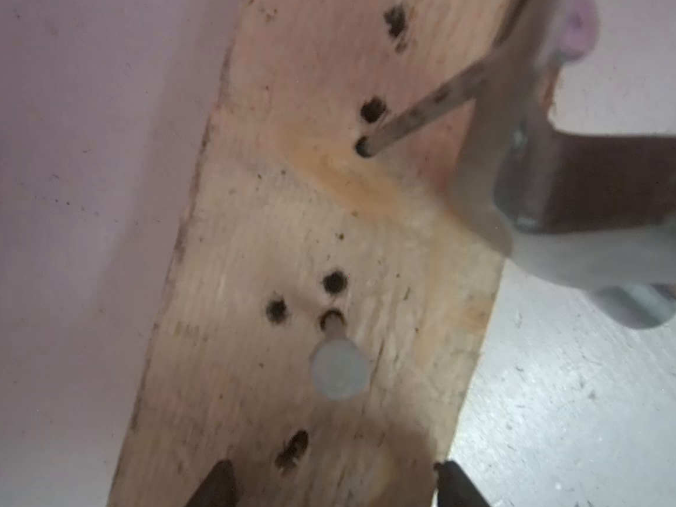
From the viewpoint of this shot, is the spot at pixel [669, 44] under 30 cm away? Reply YES or NO.
Answer:
YES
So how far away from us is the spot at pixel [665, 105] in this picture? (Unit: cm) Digits only.
Answer:
13.5
Estimate depth: the spot at pixel [347, 442]. (Unit: cm) Digits only.
Answer:
9.9
